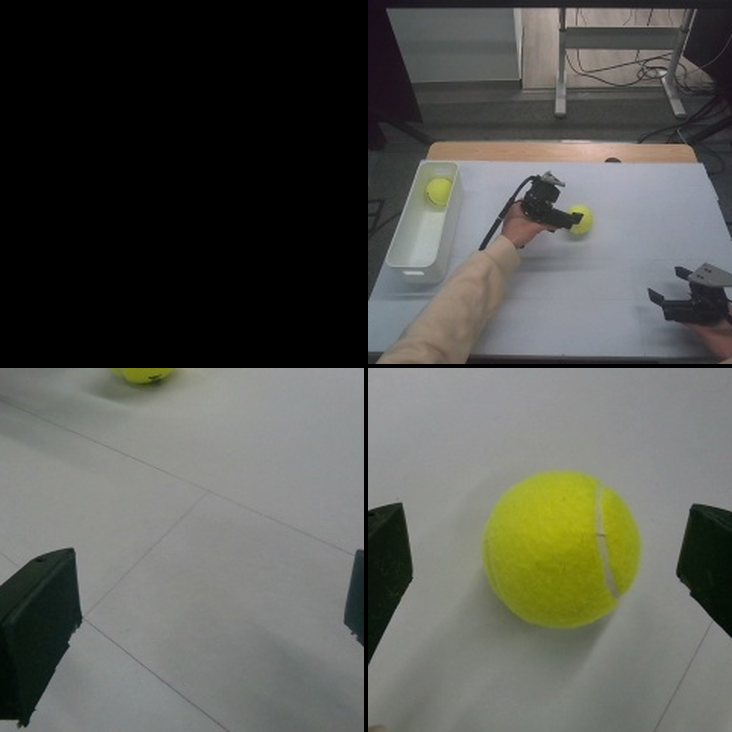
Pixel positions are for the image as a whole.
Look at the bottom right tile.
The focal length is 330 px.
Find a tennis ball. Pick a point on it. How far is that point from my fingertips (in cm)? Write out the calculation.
Where the fingertips would meet: pixel (538, 535), depth ≈ 10.8 cm
Tennis ball: pixel (562, 549), depth ≈ 11.2 cm
Forward = object depth - fingertip depth = 11.2 - 10.8 = 0.4 cm
Right of the fingertips ≈ 0.8 cm
Down from the fingertips ≈ 0.4 cm
Distance = sqrt(forward^2 + right^2 + down^2) = sqrt(0.4^2 + 0.8^2 + 0.4^2) = 1.0 cm
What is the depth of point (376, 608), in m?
0.081
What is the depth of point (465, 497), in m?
0.186
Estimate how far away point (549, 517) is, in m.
0.115
